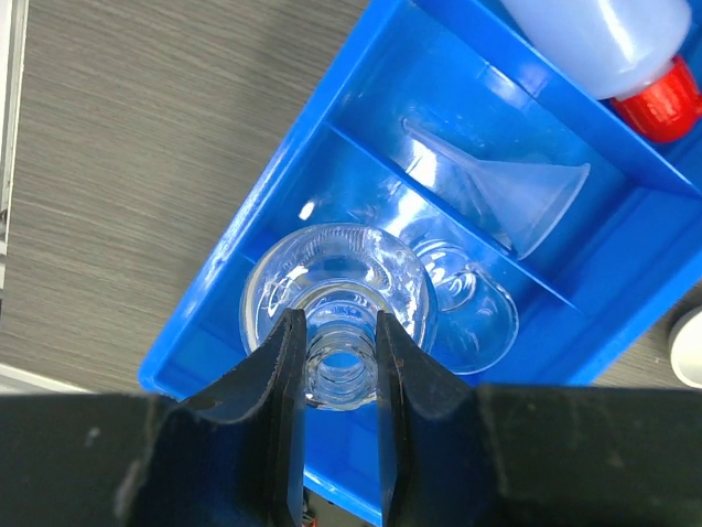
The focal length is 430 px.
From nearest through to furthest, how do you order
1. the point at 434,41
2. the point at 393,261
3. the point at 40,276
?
1. the point at 393,261
2. the point at 434,41
3. the point at 40,276

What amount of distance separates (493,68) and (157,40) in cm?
20.2

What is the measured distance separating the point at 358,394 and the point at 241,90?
0.206 meters

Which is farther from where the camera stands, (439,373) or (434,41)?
(434,41)

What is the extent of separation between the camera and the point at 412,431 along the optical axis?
6.2 cm

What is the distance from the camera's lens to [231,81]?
0.265 metres

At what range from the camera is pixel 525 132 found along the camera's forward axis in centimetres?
26.4

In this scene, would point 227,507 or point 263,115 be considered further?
point 263,115

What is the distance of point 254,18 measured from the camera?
0.254 metres

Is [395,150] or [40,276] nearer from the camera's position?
[395,150]

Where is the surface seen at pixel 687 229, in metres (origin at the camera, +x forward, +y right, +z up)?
(0.211, 0.166, 0.017)

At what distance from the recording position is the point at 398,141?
26.9cm

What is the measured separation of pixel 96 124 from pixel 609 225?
33.2 cm

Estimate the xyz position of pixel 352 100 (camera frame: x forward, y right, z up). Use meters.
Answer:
(0.262, 0.001, 0.098)

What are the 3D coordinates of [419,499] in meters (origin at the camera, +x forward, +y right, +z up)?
(0.066, 0.011, -0.037)

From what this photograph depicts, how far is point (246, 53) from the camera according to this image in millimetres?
260

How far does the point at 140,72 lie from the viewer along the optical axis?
0.266 metres

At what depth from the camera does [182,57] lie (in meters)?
0.262

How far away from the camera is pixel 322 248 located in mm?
171

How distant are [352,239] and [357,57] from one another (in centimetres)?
7.7

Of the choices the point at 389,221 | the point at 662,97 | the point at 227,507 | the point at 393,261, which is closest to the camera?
the point at 227,507

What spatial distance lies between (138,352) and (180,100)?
187 mm

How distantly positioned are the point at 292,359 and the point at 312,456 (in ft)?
0.629
